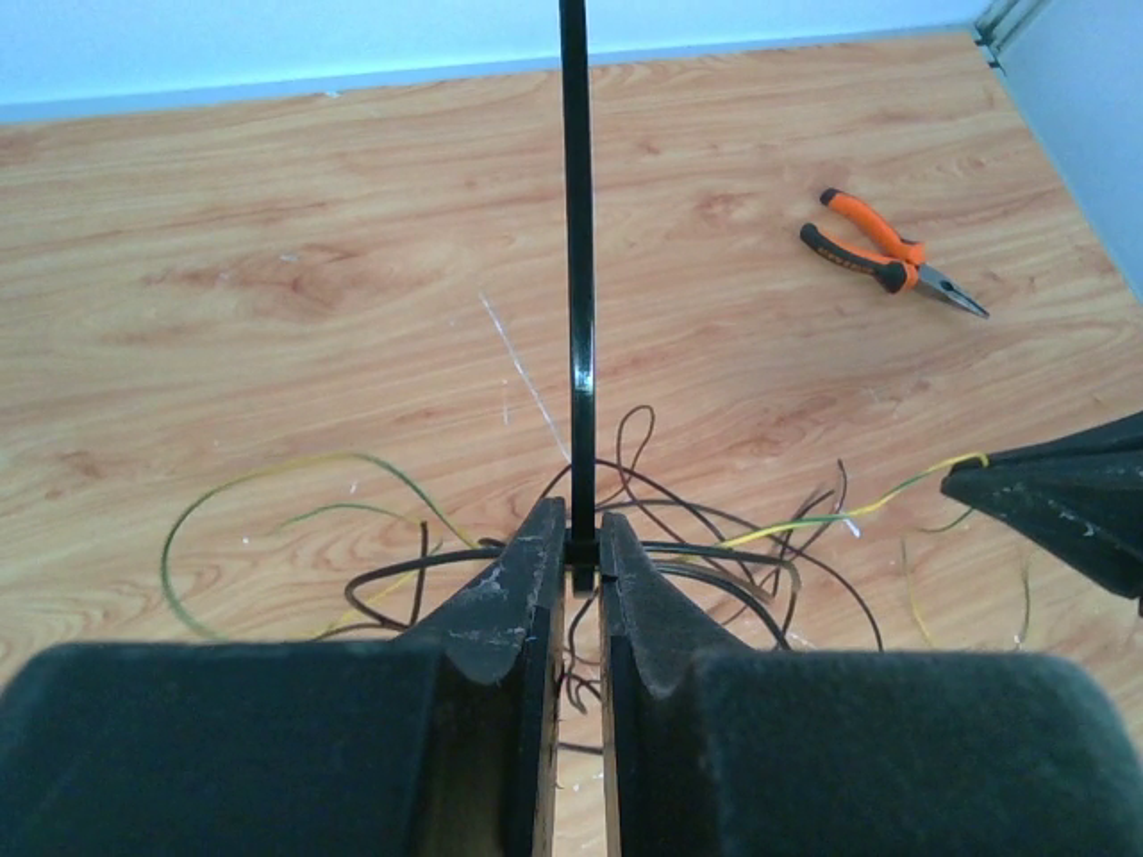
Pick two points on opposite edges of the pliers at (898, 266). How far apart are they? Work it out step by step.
Real span ≈ 4.5 cm
Edges: (885, 288), (914, 241)
Span in the image = sqrt((914 - 885)^2 + (288 - 241)^2) = 55 px
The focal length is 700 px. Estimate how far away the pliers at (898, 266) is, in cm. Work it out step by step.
Distance from the camera = focal length * real span / span in the image = 700 * 4.5 / 55 = 57.3 cm
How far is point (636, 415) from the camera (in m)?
0.466
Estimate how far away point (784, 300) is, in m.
0.526
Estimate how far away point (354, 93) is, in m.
0.506
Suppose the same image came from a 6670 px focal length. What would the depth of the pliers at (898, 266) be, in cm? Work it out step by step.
Distance from the camera = focal length * real span / span in the image = 6670 * 4.5 / 55 = 545.7 cm
